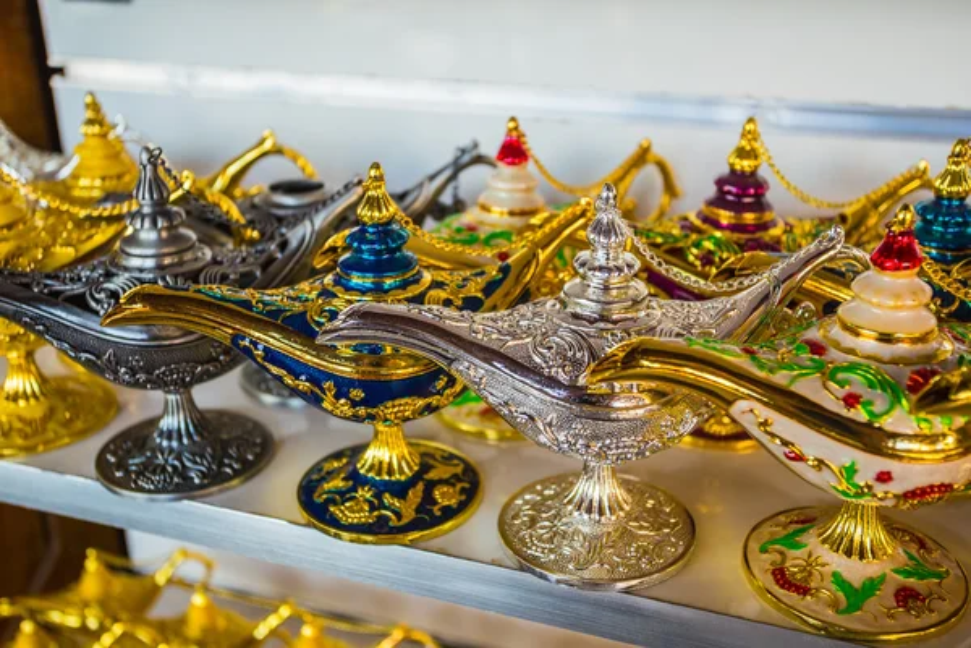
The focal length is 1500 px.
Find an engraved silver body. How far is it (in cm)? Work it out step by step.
Position in the image: (589, 413)
Edges: (536, 569), (609, 185)
Size in the image = √((609 − 536)² + (569 − 185)²) = 391 px
True size ≈ 12.2 cm
Depth = focal length × true size / size in the image = 1500 × 12.2 / 391 = 46.8 cm
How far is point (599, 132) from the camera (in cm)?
66.8
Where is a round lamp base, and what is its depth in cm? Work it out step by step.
Position in the image: (855, 582)
Edges: (745, 556), (966, 605)
Size in the image = √((966 − 745)² + (605 − 556)²) = 226 px
True size ≈ 7.2 cm
Depth = focal length × true size / size in the image = 1500 × 7.2 / 226 = 47.8 cm
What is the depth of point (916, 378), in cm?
43.4
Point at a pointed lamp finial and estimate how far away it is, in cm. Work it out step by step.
Position in the image: (607, 225)
Edges: (606, 183), (609, 258)
Size in the image = √((609 − 606)² + (258 − 183)²) = 75 px
True size ≈ 2.3 cm
Depth = focal length × true size / size in the image = 1500 × 2.3 / 75 = 46.0 cm
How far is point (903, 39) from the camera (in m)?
0.605
